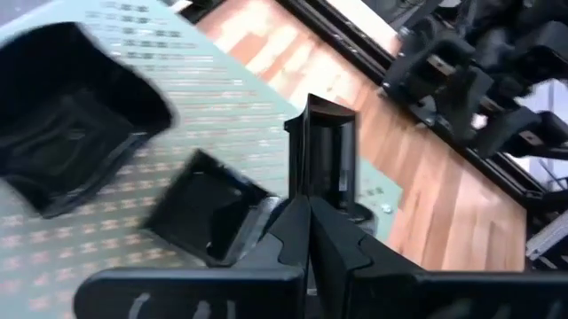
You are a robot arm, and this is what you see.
distance from camera to point (343, 36), in centimeters? -> It's roughly 54.5 cm from the lens.
If I drew a straight line from point (343, 36) to point (261, 84), how long would it be, in centimeters? -> Looks like 36.0 cm.
Estimate the camera's range to point (331, 131). Answer in centimeters. -> The camera is 13.6 cm from point (331, 131).
I'd like the distance from the camera to point (165, 34). Answer in centimeters. -> Somewhere near 23.3 cm.
What's the camera-distance offset of point (397, 112) beyond point (161, 240), in centimeters? -> Around 37.2 cm, I think.
How far back from the lens is point (261, 84), in centimeters? -> Point (261, 84) sits about 25.6 cm away.
What's the length of the vector from point (165, 34) to point (331, 131), in centimeters? -> It comes to 17.9 cm.
Range to point (205, 81), in centimeters? -> I'd estimate 24.0 cm.
